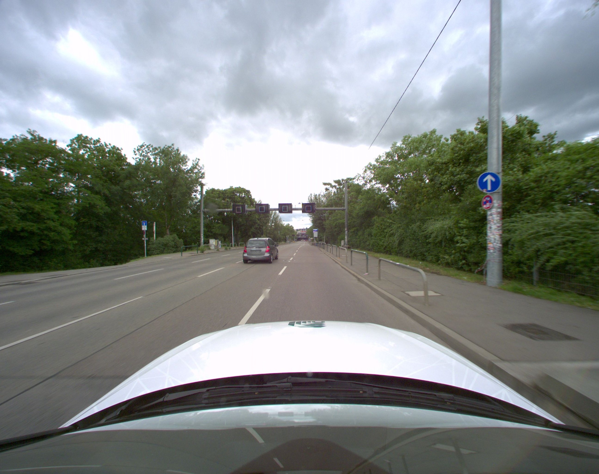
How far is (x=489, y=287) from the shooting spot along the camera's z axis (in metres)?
6.08

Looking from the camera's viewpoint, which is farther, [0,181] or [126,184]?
[126,184]

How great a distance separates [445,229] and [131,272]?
46.9 ft

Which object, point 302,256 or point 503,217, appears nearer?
point 503,217

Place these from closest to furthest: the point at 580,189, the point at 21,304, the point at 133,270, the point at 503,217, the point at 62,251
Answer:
the point at 21,304 < the point at 580,189 < the point at 503,217 < the point at 133,270 < the point at 62,251

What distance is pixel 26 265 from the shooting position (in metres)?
20.3

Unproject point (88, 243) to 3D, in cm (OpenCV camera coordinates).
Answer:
(-2938, 103, 3054)

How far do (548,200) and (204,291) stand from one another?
416 inches

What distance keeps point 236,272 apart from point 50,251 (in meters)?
25.3

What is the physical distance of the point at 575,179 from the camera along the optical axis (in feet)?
19.8

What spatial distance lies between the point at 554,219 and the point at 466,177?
13.7ft

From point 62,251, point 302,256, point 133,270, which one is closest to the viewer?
point 133,270

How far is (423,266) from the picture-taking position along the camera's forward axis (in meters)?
10.2

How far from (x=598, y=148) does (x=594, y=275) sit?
12.7ft

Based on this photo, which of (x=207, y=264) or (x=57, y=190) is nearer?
(x=207, y=264)

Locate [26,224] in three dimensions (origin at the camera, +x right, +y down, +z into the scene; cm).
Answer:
(-2192, -90, 1772)

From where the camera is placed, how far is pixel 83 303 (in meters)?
5.46

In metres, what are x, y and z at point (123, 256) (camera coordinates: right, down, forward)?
(-27.36, 3.17, 34.11)

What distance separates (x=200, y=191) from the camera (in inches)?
1178

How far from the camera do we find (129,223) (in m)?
35.4

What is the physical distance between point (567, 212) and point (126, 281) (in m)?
14.4

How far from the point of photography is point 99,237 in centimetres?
2759

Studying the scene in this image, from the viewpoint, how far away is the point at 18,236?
19237mm
